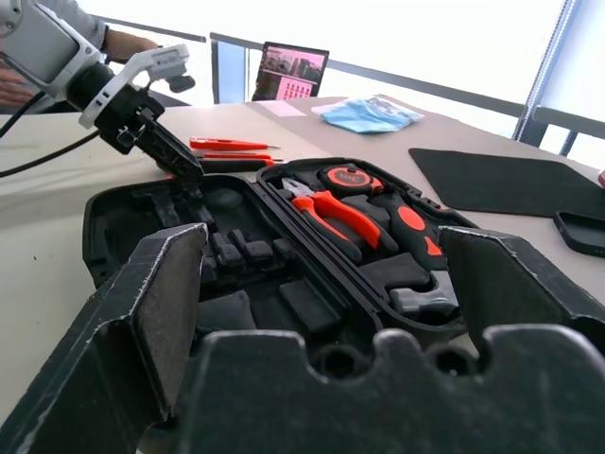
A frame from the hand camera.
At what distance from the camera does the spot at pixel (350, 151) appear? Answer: Approximately 55.6 cm.
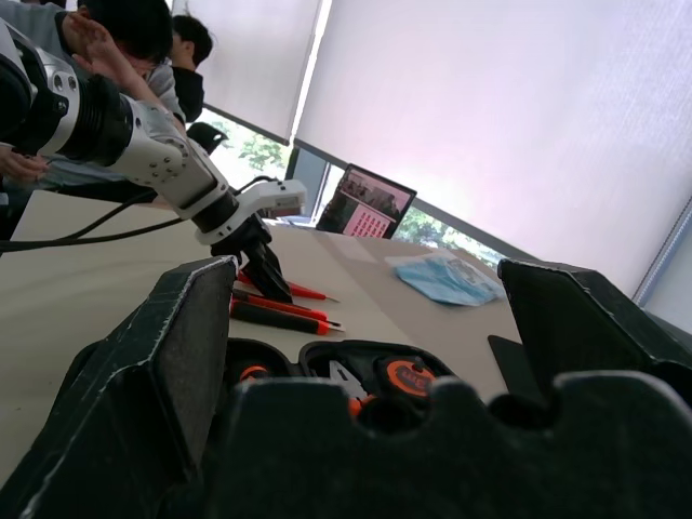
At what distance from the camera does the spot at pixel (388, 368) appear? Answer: Approximately 36.1 cm.
